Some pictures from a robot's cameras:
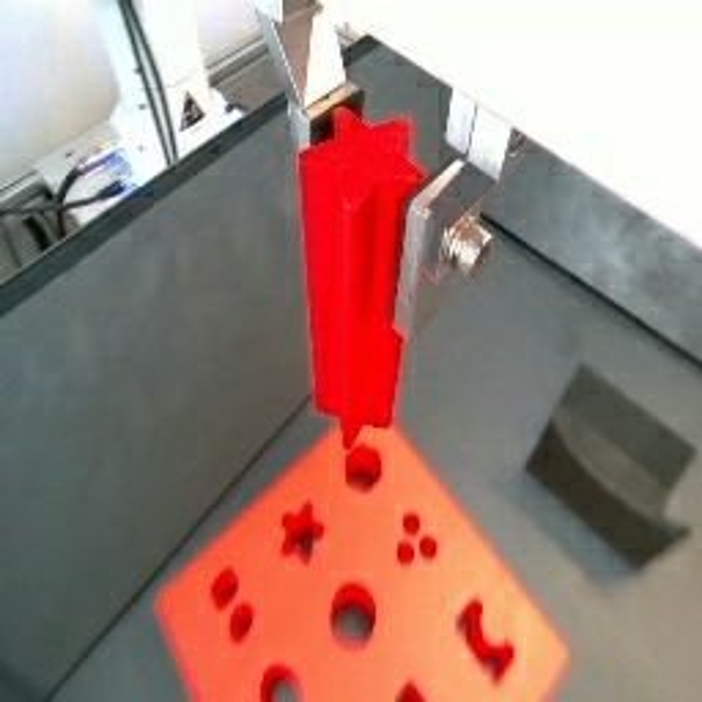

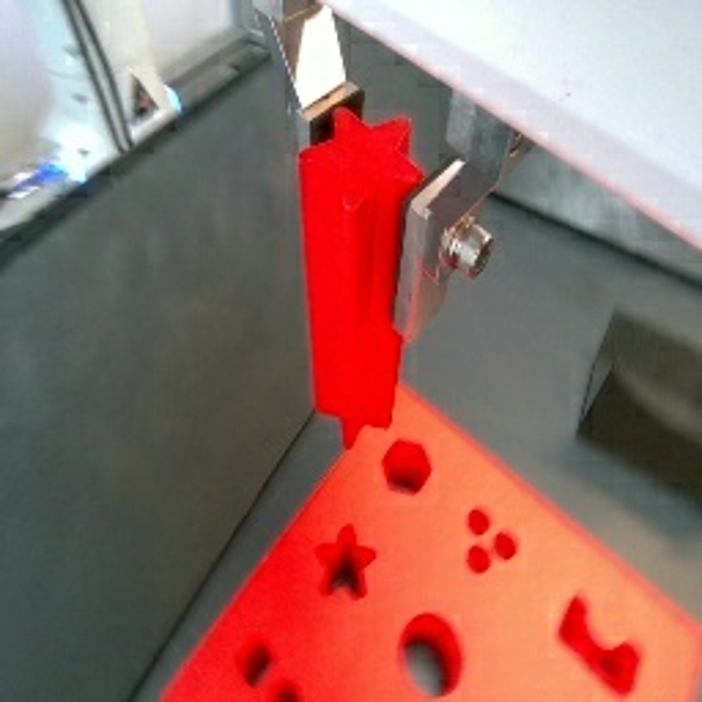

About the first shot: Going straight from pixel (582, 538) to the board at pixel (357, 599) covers 0.226 meters.
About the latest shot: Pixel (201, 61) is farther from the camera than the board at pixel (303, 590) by 0.559 meters.
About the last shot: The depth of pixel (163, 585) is 0.305 meters.
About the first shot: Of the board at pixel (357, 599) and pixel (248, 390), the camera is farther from pixel (248, 390).
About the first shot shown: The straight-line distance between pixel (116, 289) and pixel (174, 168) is 0.105 meters.
